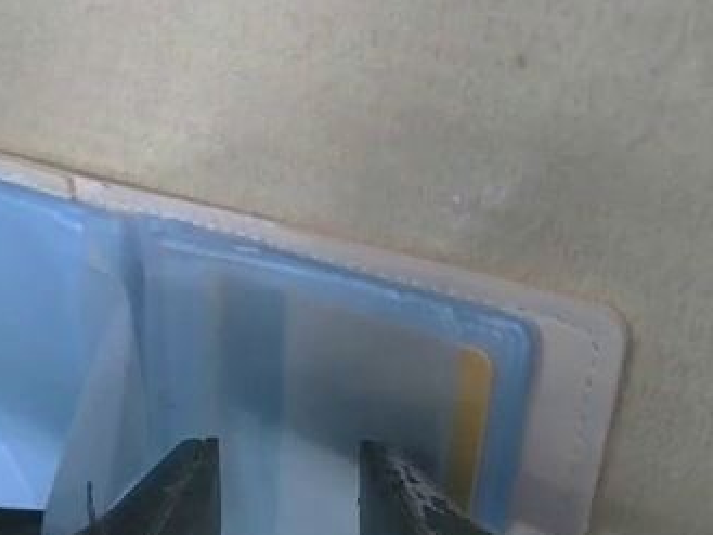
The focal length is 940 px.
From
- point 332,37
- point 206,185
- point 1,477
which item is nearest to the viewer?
point 332,37

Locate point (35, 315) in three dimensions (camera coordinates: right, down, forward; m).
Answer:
(-0.066, 0.010, 0.190)

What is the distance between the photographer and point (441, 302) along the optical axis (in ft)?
0.479

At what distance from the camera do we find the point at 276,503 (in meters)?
0.175

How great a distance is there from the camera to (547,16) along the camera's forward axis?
0.125 meters

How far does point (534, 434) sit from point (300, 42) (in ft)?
0.229

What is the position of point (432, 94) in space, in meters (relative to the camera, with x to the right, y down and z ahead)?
(0.011, -0.025, 0.136)

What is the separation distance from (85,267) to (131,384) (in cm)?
2.4

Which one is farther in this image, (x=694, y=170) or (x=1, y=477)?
(x=1, y=477)

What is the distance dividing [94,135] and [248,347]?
48 mm

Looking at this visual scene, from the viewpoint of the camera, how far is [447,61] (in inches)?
5.26

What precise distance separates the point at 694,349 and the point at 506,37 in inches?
1.94

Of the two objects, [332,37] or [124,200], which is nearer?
[332,37]

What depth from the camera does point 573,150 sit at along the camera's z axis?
129 millimetres

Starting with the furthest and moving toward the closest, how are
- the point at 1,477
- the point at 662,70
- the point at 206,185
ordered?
the point at 1,477 > the point at 206,185 > the point at 662,70

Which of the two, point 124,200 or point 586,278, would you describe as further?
point 124,200

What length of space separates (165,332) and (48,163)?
4.0 centimetres

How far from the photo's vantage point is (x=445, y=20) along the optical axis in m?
0.132

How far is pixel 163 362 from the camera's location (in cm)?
17.6

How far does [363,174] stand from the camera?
14.6 cm

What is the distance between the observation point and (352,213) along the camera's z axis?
149mm

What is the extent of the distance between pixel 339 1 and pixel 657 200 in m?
0.053

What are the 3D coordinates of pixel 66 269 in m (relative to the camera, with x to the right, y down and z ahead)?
(-0.057, 0.000, 0.181)
